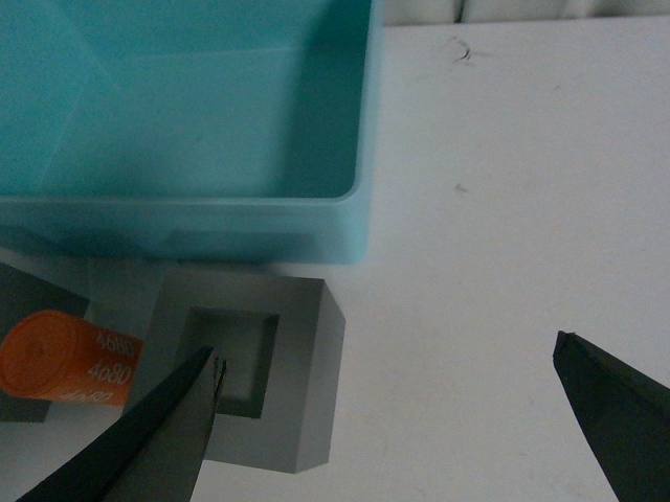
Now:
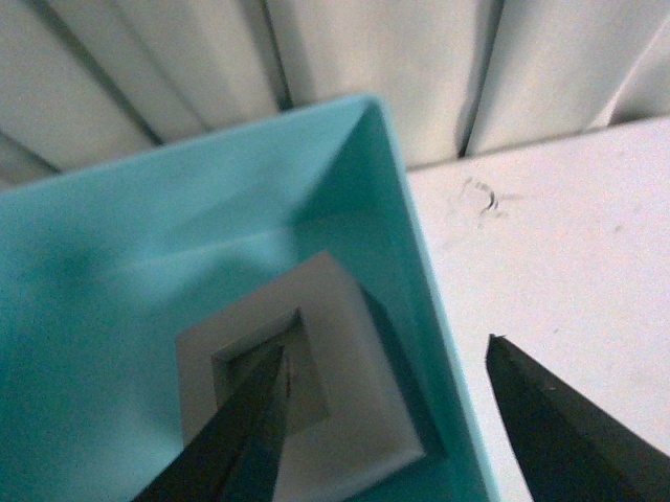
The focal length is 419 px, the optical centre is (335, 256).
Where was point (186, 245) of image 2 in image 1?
[221, 43]
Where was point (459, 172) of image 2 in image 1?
[448, 31]
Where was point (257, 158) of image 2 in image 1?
out of view
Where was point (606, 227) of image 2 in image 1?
[548, 86]
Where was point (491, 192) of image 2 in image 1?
[468, 48]
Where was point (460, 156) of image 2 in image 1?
[456, 21]
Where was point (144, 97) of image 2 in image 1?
out of view
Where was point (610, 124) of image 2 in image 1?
[585, 16]
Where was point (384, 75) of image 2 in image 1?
out of view
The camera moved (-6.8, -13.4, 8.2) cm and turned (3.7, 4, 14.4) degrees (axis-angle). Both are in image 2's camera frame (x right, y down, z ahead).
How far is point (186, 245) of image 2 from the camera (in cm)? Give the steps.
Match in image 1: (221, 43)
Lens distortion: small
Corrected for the turn = (221, 43) rotated by (-3.7, -4, -14.4) degrees = (146, 109)
Shift in y = 109 − 245 = -136 px
Pixels from centre = 109 − 256 = -147 px
Depth = (focal length × move down − pixels from centre × move ahead) / shift = (419 × (-13.4) − (-147) × 8.2) / (-136) = (-5614.6 − (-1205.4)) / (-136) = -4409.2 / (-136) = 32.4 cm
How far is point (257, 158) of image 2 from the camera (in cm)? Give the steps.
Match in image 1: out of view, so can't triangulate
Depth ≈ 24.8 cm
